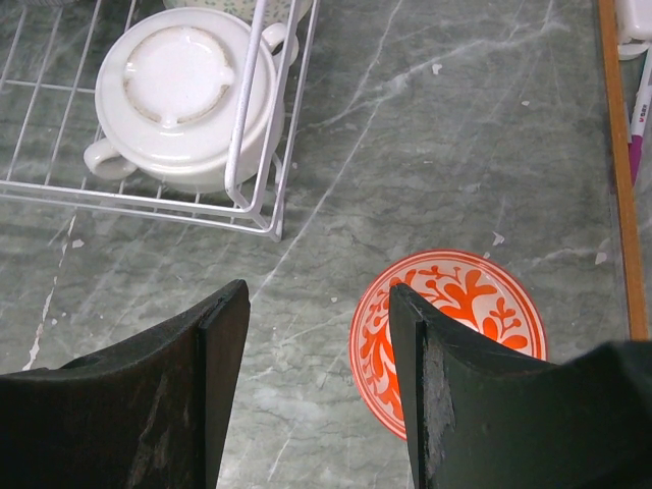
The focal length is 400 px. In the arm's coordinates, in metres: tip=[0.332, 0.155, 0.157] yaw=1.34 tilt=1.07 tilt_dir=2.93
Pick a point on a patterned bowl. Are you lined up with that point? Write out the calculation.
Patterned bowl: pixel (460, 282)
Where the gripper would land, going straight down: (337, 302)
Offset right in the picture ≈ 0.083 m
Offset up in the picture ≈ 0.011 m
Picture right, in the arm's axes = (cos(yaw), sin(yaw)) = (cos(1.34), sin(1.34)) = (0.229, 0.973)
Picture up, in the arm's axes = (-sin(yaw), cos(yaw)) = (-0.973, 0.229)
Move = offset right · picture right + offset up · picture up = 0.083 · (0.229, 0.973) + 0.011 · (-0.973, 0.229) = (0.008, 0.083) m
Goal = tip + move = (0.332, 0.155) + (0.008, 0.083) = (0.340, 0.238) m
Length of the move = √(0.008² + 0.083²) = 0.083 m
Lined up (within 0.02 m)? 0.083 ≥ 0.02, so no
